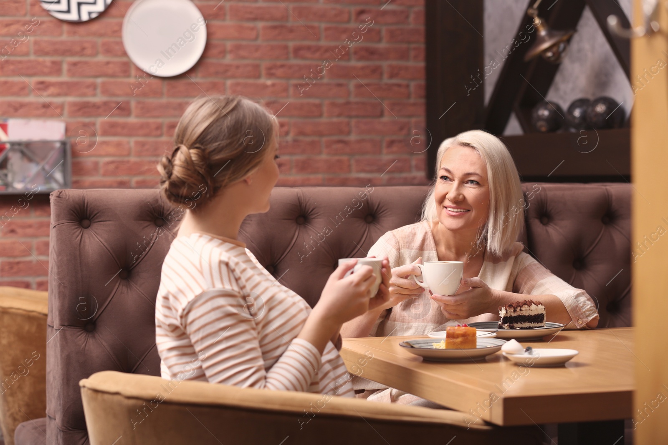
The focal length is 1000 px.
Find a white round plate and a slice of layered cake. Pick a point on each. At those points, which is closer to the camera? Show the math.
White round plate: at (452, 353), depth ≈ 202.9 cm
Slice of layered cake: at (522, 315), depth ≈ 229.7 cm
Compare the depths: 202.9 < 229.7
Answer: white round plate
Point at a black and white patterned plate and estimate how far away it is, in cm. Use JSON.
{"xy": [519, 331], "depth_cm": 225.5}
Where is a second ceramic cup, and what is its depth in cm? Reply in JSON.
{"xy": [440, 276], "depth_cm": 222.3}
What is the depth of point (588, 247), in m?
3.010
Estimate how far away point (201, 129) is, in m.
1.948
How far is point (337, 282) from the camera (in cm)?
196.0
